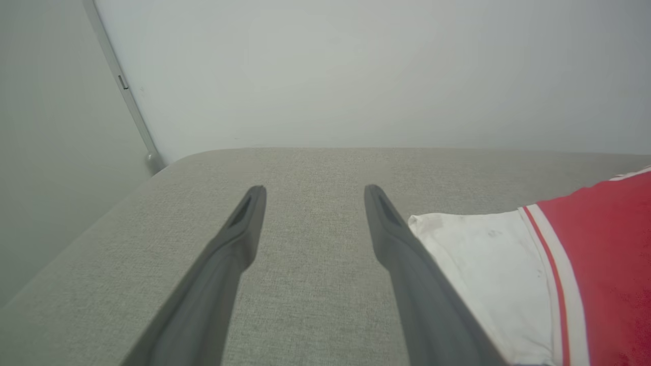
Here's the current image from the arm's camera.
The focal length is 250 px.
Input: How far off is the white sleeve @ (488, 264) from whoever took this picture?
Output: about 21.2 centimeters
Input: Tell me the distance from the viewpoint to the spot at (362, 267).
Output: about 22.2 centimeters
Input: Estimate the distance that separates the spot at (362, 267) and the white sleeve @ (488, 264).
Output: about 11.0 centimeters
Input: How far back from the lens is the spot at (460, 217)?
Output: about 26.4 centimeters
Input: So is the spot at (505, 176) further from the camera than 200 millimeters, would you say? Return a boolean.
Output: true
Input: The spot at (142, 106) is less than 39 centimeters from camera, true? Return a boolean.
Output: false
